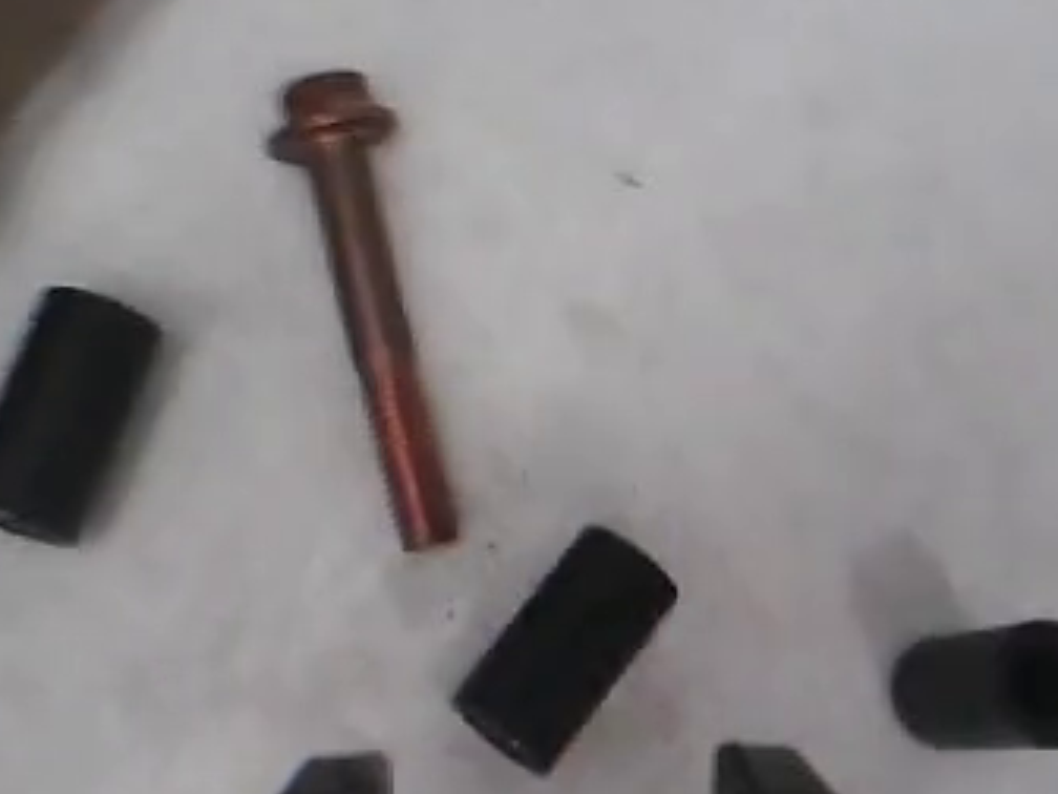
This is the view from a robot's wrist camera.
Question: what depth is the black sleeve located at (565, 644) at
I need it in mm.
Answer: 191 mm.

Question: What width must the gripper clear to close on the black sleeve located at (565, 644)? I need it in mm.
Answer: 15 mm.

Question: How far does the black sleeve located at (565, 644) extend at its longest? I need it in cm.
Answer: 3 cm.

